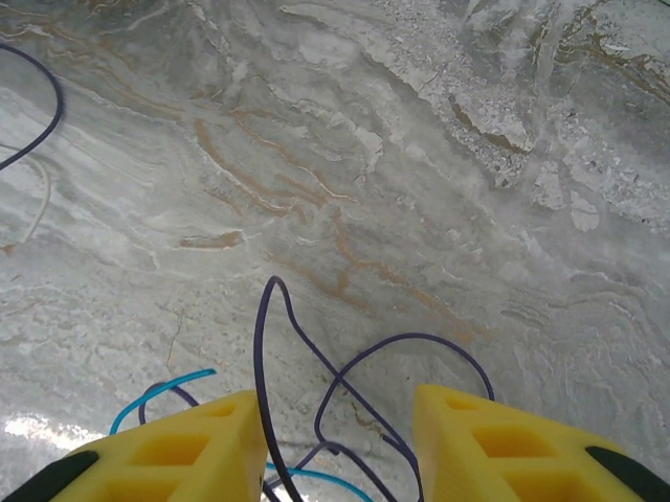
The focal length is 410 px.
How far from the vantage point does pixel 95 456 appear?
0.208 feet

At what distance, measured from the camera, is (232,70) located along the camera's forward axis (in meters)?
0.167

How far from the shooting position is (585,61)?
17.3 cm

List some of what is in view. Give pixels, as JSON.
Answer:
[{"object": "blue cable", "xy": [157, 390]}]

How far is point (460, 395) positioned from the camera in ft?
0.273

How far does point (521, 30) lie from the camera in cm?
17.4

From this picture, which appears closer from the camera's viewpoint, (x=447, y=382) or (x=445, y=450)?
(x=445, y=450)

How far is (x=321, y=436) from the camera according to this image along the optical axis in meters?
0.150

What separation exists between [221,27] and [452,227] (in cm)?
12.6

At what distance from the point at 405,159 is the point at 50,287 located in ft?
0.478

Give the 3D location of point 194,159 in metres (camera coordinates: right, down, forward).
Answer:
(-0.056, -0.037, 0.162)

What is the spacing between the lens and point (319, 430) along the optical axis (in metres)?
0.150

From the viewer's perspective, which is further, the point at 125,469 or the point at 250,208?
the point at 250,208

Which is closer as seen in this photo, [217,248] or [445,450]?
[445,450]

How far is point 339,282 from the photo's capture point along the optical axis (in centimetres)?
15.7

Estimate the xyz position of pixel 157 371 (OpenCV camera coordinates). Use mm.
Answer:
(-66, 45, 151)

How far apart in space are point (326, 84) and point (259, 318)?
0.098 m

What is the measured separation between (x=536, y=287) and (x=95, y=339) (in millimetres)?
170
